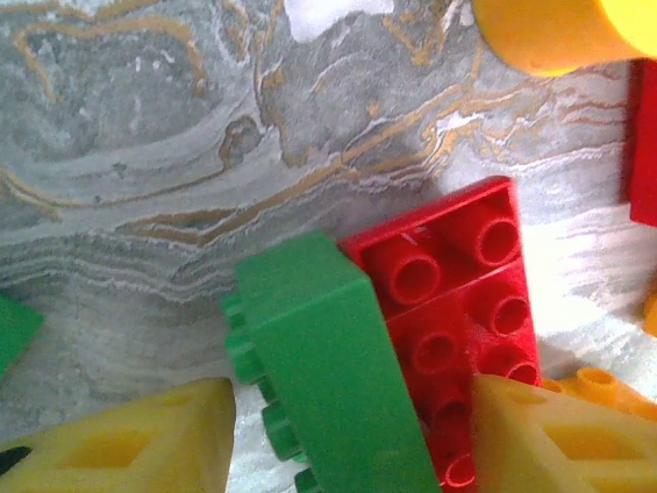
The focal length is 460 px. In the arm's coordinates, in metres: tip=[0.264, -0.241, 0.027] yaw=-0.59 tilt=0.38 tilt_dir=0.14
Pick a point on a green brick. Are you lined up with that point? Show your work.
Green brick: pixel (308, 340)
Spot straight below the gripper: (348, 402)
Error right in the picture ≈ -0.011 m
Error up in the picture ≈ 0.024 m
Picture right, in the arm's axes = (cos(yaw), sin(yaw)) = (cos(-0.59), sin(-0.59)) = (0.831, -0.556)
Picture up, in the arm's axes = (-sin(yaw), cos(yaw)) = (0.556, 0.831)
Move = error right × picture right + error up × picture up = -0.011 × (0.831, -0.556) + 0.024 × (0.556, 0.831) = (0.004, 0.026) m
New position = tip + move = (0.264, -0.241) + (0.004, 0.026) = (0.268, -0.215) m
Distance to move = √(0.004² + 0.026²) = 0.026 m
Lined up (within 0.02 m)? 0.026 ≥ 0.02, so no
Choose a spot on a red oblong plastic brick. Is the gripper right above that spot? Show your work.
Red oblong plastic brick: pixel (454, 262)
Spot straight below the gripper: (348, 402)
Error right in the picture ≈ 0.018 m
Error up in the picture ≈ 0.030 m
Picture right, in the arm's axes = (cos(yaw), sin(yaw)) = (cos(-0.59), sin(-0.59)) = (0.831, -0.556)
Picture up, in the arm's axes = (-sin(yaw), cos(yaw)) = (0.556, 0.831)
Move = error right × picture right + error up × picture up = 0.018 × (0.831, -0.556) + 0.030 × (0.556, 0.831) = (0.032, 0.015) m
New position = tip + move = (0.264, -0.241) + (0.032, 0.015) = (0.296, -0.226) m
Distance to move = √(0.032² + 0.015²) = 0.035 m
Lined up (within 0.02 m)? 0.035 ≥ 0.02, so no
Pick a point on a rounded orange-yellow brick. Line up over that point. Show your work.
Rounded orange-yellow brick: pixel (557, 12)
Spot straight below the gripper: (348, 402)
Error right in the picture ≈ 0.034 m
Error up in the picture ≈ 0.073 m
Picture right, in the arm's axes = (cos(yaw), sin(yaw)) = (cos(-0.59), sin(-0.59)) = (0.831, -0.556)
Picture up, in the arm's axes = (-sin(yaw), cos(yaw)) = (0.556, 0.831)
Move = error right × picture right + error up × picture up = 0.034 × (0.831, -0.556) + 0.073 × (0.556, 0.831) = (0.069, 0.042) m
New position = tip + move = (0.264, -0.241) + (0.069, 0.042) = (0.333, -0.199) m
Distance to move = √(0.069² + 0.042²) = 0.081 m
Lined up to begin with (within 0.02 m)? 0.081 ≥ 0.02, so no
